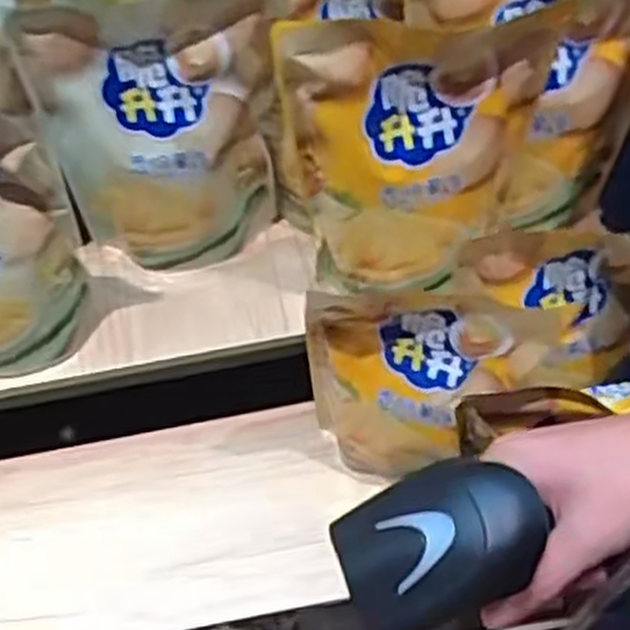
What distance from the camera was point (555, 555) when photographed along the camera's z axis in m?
0.411

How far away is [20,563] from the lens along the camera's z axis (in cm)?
78.7

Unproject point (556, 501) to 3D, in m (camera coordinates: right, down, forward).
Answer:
(0.115, 0.090, 0.423)

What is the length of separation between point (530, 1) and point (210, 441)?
0.476 meters

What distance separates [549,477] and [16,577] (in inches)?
21.67

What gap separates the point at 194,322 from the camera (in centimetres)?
76.4

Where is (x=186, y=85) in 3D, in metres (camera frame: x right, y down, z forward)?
(-0.100, -0.178, 0.679)

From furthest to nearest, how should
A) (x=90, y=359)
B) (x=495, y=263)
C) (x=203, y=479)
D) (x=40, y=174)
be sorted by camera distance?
(x=203, y=479), (x=90, y=359), (x=495, y=263), (x=40, y=174)

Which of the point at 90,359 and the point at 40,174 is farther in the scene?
the point at 90,359

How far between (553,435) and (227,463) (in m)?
0.456

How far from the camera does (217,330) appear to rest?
30.11 inches

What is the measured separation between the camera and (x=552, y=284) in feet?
2.329

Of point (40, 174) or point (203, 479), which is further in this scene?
point (203, 479)

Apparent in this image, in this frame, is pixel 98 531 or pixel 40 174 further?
pixel 98 531

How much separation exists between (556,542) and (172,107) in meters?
0.446

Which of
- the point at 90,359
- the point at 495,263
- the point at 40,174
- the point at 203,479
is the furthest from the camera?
the point at 203,479

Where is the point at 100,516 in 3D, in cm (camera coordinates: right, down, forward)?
(-20.5, 19.3, 81.2)

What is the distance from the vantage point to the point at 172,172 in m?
0.720

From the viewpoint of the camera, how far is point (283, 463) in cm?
83.9

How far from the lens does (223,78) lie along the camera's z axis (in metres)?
0.679

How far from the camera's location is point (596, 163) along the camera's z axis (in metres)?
0.777

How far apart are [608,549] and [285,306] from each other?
1.397ft

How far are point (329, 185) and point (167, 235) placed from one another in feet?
0.559
